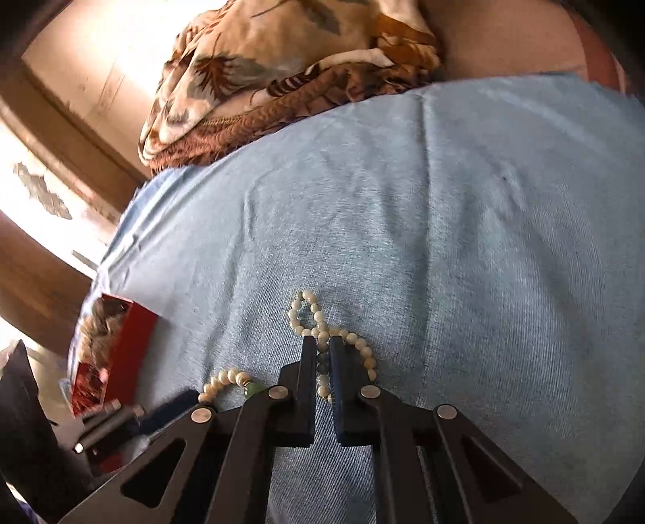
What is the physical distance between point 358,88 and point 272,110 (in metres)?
0.13

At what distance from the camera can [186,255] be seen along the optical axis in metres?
0.26

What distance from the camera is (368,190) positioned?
0.535 feet

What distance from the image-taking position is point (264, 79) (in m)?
0.26

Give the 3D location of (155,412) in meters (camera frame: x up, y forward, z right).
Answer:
(-0.090, 0.121, -0.109)

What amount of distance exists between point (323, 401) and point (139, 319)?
0.23 metres

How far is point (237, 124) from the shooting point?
33.7cm

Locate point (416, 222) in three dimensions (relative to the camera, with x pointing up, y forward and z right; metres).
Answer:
(0.032, 0.132, 0.056)

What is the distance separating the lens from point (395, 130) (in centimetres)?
18.5

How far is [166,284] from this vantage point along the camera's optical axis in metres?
0.26

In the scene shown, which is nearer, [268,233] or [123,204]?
[268,233]

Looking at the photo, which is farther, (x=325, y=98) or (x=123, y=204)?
(x=123, y=204)

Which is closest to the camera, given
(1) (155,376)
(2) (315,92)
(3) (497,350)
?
(3) (497,350)

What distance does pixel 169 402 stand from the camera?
5.19 inches

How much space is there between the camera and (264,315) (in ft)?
0.52

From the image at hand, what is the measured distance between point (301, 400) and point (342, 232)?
108 millimetres

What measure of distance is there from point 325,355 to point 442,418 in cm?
6.8
